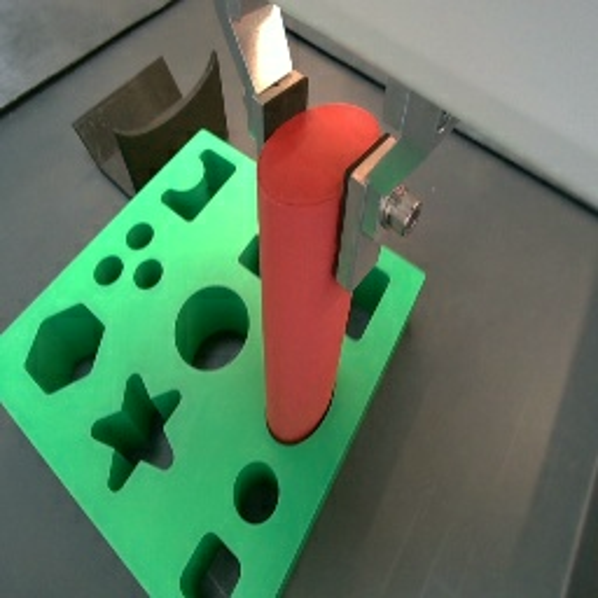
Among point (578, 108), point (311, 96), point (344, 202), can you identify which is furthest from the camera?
point (311, 96)

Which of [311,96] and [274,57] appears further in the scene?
[311,96]

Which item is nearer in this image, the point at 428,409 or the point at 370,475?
the point at 370,475

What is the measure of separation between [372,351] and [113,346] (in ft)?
0.595

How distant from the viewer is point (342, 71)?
47.6 centimetres

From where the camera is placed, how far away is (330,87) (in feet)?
1.515

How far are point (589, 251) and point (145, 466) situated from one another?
42.1cm

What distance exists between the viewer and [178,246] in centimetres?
29.2

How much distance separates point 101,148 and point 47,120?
0.108 metres

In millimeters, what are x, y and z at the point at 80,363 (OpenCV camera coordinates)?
(-176, 39, 303)

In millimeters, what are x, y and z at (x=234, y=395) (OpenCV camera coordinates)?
(-38, 47, 241)

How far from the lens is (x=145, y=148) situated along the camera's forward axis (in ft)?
1.098

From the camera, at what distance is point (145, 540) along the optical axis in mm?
205

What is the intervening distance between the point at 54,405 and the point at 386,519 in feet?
0.761

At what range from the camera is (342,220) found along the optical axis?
124 mm

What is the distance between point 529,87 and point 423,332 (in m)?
0.273

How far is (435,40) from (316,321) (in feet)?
0.312

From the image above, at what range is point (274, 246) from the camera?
0.129m

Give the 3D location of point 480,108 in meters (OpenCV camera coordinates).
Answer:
(0.034, -0.026, 0.066)

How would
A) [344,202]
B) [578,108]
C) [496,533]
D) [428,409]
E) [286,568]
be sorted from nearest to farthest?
[578,108] < [344,202] < [286,568] < [496,533] < [428,409]

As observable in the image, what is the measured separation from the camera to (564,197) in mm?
386

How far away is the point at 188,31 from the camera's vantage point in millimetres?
514

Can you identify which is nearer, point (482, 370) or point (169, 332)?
point (169, 332)
